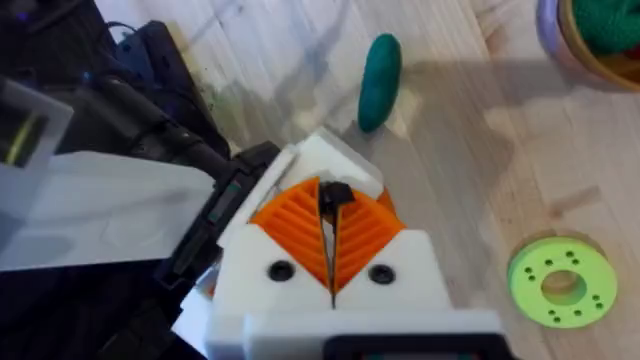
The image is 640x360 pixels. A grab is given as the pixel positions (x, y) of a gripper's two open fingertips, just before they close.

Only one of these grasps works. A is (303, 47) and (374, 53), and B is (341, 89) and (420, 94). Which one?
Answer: B

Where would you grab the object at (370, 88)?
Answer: [[353, 81], [409, 90]]

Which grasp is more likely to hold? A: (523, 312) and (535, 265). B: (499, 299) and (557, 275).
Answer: B

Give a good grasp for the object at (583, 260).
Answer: [[504, 300], [555, 278]]

